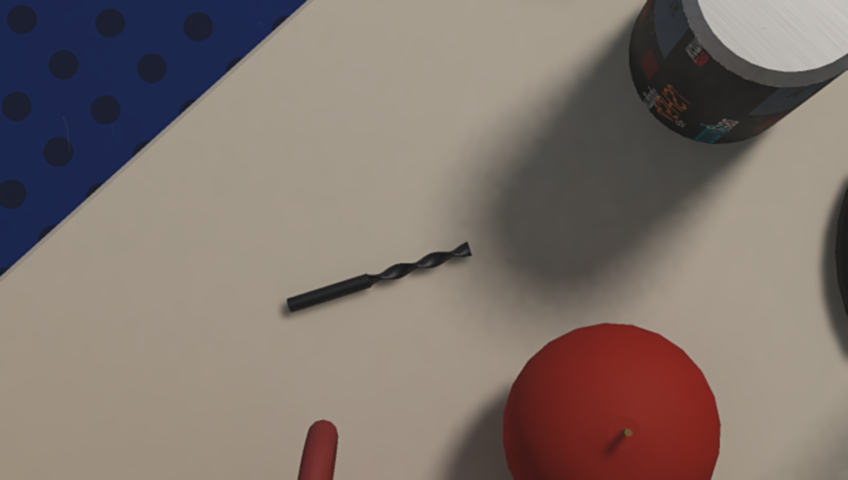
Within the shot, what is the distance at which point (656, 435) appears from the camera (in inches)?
23.00

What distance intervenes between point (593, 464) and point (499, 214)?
4.54 inches

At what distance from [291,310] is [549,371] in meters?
0.11

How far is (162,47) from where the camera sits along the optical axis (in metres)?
1.51

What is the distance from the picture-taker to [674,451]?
1.923 ft

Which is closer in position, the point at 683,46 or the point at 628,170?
the point at 683,46

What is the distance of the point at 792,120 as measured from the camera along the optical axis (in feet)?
2.18

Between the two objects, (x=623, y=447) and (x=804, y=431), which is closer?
(x=623, y=447)

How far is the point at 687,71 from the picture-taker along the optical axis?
0.58 m

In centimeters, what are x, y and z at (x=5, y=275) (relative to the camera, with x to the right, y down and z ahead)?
(-15.3, 1.3, 65.3)

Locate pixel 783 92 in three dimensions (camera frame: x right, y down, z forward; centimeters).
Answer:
(11.2, -4.6, 55.5)

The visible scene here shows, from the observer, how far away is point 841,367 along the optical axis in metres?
0.66

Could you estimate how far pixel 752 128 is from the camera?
62.7cm

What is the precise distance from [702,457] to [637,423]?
0.03 meters

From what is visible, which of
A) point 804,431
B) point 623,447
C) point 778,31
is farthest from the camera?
point 804,431

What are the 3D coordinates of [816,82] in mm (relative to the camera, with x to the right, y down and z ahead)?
(120, -48, 546)

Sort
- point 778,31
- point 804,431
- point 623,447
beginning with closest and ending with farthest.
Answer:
point 778,31 → point 623,447 → point 804,431

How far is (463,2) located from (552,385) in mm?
158

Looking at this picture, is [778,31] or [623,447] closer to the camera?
[778,31]

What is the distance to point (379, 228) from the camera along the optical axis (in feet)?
2.16

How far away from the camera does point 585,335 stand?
605 mm

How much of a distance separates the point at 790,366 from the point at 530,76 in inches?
5.66

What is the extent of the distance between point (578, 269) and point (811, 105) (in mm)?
107
